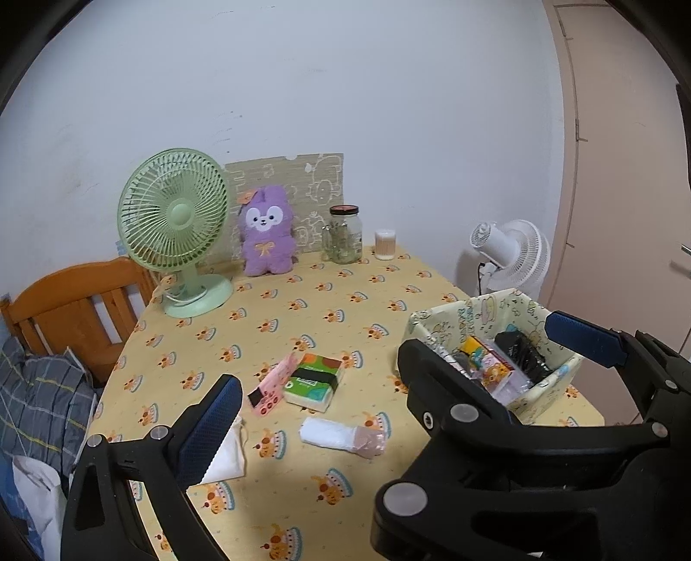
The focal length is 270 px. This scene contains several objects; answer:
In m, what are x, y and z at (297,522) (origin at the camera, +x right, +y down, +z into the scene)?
(-0.046, 0.200, 0.176)

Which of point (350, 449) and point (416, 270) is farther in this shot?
point (416, 270)

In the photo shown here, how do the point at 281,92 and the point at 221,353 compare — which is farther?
the point at 281,92

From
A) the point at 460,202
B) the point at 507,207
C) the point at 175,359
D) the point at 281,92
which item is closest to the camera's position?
the point at 175,359

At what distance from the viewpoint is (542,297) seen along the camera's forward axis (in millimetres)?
1122

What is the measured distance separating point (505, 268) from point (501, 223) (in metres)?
0.27

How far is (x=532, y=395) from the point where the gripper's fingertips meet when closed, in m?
0.17

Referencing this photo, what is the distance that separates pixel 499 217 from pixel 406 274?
0.59 metres

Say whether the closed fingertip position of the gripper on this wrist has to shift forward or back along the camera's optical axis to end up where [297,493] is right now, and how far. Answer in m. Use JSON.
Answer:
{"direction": "forward", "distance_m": 0.073}

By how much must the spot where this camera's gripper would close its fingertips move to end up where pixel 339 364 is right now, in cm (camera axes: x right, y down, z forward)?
(-1.1, 4.5, 20.1)

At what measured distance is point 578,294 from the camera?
35.26 inches

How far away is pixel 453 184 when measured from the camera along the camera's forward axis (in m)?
0.77

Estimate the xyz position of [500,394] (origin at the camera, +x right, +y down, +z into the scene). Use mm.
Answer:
(187, 114, 275)

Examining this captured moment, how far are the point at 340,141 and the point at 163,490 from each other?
74.8 cm

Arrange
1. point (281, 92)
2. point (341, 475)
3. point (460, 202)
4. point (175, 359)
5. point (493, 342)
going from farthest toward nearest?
point (460, 202) → point (281, 92) → point (175, 359) → point (493, 342) → point (341, 475)

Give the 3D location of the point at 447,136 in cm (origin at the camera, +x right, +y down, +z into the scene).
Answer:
(31.1, -52.1, 68.0)

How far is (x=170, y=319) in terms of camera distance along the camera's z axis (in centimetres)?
46.0

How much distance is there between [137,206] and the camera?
0.30 m

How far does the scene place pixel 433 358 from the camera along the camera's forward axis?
8.4 centimetres

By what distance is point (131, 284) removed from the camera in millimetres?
573

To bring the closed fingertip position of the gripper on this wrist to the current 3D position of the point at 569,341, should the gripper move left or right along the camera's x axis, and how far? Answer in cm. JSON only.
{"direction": "right", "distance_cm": 12.8}

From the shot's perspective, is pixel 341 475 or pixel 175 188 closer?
pixel 341 475

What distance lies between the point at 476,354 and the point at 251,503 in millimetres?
300

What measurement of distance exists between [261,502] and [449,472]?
237 mm

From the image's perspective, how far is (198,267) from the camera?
658 mm

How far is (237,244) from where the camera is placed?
67.0cm

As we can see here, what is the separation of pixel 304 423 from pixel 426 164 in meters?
0.77
